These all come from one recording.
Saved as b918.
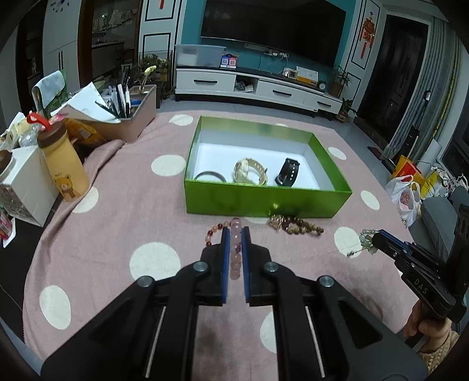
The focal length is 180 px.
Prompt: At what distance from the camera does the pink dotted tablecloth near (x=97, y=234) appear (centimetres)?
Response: ~21.3 cm

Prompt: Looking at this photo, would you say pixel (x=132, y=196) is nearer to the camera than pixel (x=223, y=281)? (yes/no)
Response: no

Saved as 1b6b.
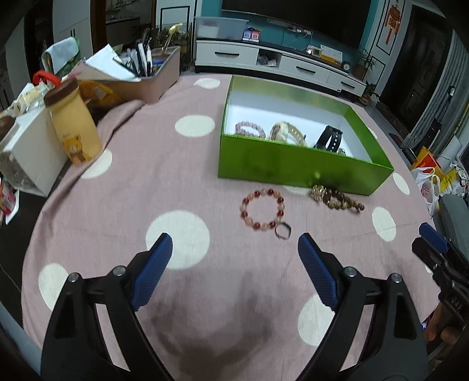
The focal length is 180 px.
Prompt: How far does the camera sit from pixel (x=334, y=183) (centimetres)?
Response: ~23.9 cm

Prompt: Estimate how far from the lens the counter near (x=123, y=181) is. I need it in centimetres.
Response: ~21.9 cm

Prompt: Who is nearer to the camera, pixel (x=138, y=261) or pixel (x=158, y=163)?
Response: pixel (x=138, y=261)

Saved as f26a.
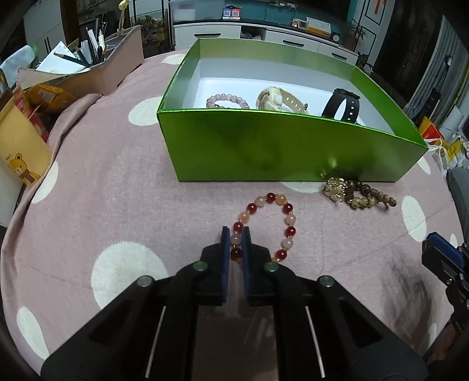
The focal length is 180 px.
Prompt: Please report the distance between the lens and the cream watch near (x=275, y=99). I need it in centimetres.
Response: ~16.6 cm

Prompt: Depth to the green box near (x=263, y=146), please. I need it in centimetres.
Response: ~11.9 cm

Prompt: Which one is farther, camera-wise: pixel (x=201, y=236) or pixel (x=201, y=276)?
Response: pixel (x=201, y=236)

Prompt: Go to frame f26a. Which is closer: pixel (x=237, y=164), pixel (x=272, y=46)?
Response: pixel (x=237, y=164)

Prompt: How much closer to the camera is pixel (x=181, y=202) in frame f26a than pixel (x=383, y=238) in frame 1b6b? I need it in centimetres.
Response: 7.0 cm

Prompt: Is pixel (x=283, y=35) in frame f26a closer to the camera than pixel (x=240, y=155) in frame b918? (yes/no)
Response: no

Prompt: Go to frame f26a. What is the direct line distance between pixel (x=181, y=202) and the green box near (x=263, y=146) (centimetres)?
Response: ~7.9 cm

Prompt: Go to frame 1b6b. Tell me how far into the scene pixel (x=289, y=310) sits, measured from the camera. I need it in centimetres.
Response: ~15.1 cm

